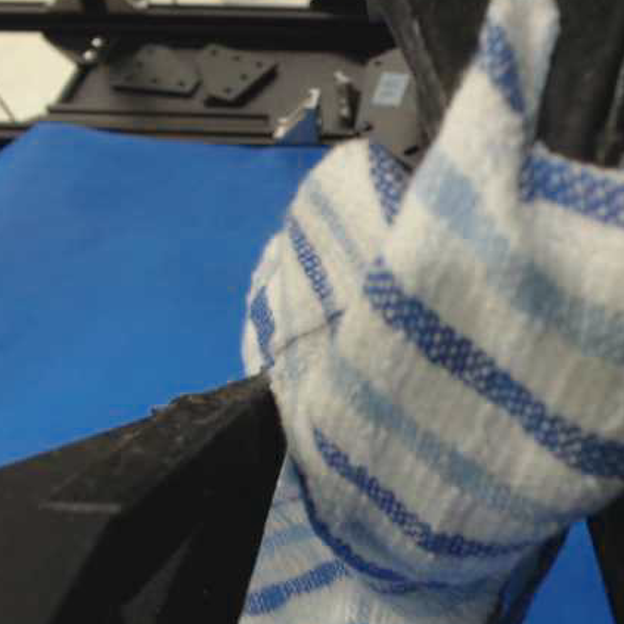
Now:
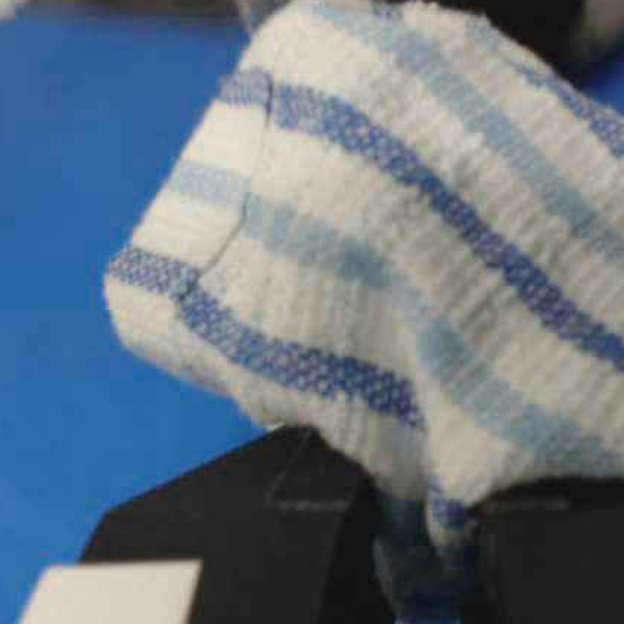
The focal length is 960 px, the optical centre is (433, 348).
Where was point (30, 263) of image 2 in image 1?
[65, 397]
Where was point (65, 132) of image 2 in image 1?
[109, 266]
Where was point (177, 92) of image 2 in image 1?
[221, 231]
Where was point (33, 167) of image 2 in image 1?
[75, 301]
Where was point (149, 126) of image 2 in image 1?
[192, 263]
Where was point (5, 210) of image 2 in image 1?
[44, 342]
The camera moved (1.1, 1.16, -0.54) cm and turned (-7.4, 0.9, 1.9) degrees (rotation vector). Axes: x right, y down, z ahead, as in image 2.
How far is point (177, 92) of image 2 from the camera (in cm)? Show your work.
Same point in image 1: (221, 231)
Lens distortion: small
With the camera's turn undone = (221, 231) rotated by (7.4, -0.9, -1.9) degrees = (194, 109)
Parallax in x = 194 - 177 = 17 px
Pixels from centre = 194 - 433 = -239 px
Depth = (focal length * move right - pixels from centre * move ahead) / parallax = (960 * 1.1 - (-239) * (-0.54)) / 17 = (1056 - 129.06) / 17 = 926.94 / 17 = 54.5 cm
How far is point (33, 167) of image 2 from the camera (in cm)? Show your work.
Same point in image 1: (75, 301)
Lens distortion: small
With the camera's turn undone = (75, 301) rotated by (7.4, -0.9, -1.9) degrees = (49, 187)
Parallax in y = 187 - 167 = 20 px
Pixels from centre = 187 - 348 = -161 px
Depth = (focal length * move down - pixels from centre * move ahead) / parallax = (960 * 1.16 - (-161) * (-0.54)) / 20 = (1113.6 - 86.94) / 20 = 1026.66 / 20 = 51.3 cm
